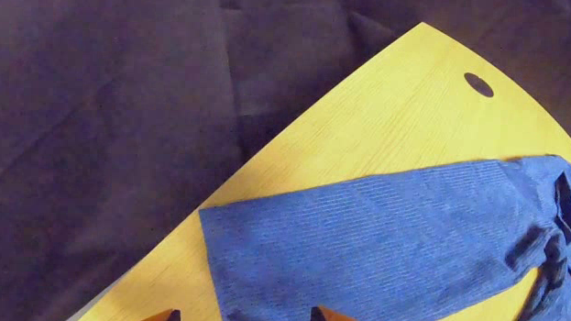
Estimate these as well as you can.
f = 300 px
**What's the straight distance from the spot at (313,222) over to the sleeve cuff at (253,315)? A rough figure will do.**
10 centimeters

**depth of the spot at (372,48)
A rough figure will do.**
57 centimeters

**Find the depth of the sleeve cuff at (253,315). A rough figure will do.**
18 centimeters

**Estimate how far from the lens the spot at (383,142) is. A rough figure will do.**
29 centimeters

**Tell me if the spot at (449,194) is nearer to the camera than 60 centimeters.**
yes

